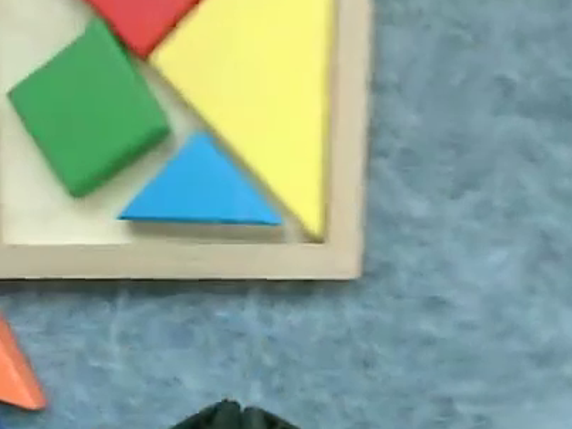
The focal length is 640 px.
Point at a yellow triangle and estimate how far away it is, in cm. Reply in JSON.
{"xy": [246, 58], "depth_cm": 17.1}
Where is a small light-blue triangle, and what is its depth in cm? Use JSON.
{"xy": [202, 189], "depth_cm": 17.6}
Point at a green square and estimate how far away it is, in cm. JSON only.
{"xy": [88, 108], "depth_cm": 17.8}
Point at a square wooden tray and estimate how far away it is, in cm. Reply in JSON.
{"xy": [13, 14], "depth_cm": 18.7}
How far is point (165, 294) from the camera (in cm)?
19.1
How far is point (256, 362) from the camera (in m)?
0.189
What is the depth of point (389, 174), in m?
0.178
